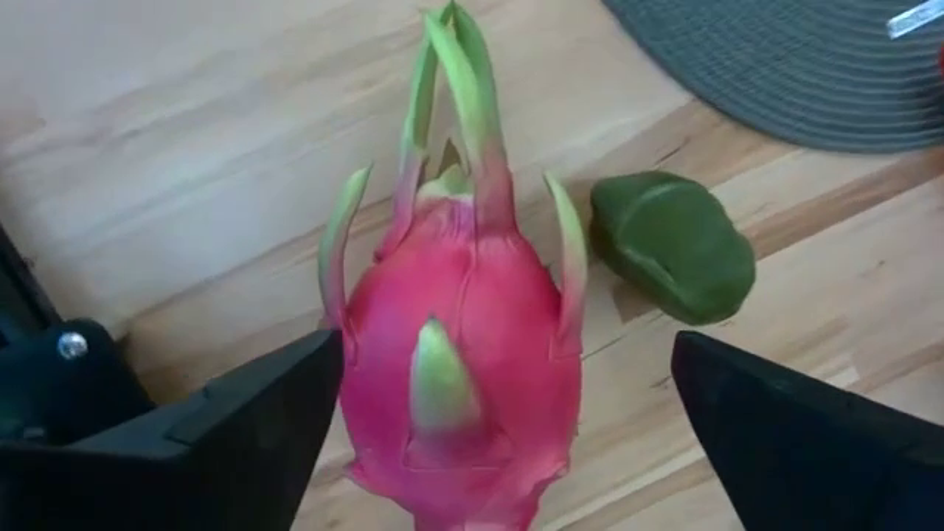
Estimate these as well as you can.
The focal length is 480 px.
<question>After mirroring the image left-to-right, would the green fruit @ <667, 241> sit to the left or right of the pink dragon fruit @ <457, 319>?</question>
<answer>left</answer>
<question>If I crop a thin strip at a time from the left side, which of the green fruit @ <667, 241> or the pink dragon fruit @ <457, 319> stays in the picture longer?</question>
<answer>the green fruit</answer>
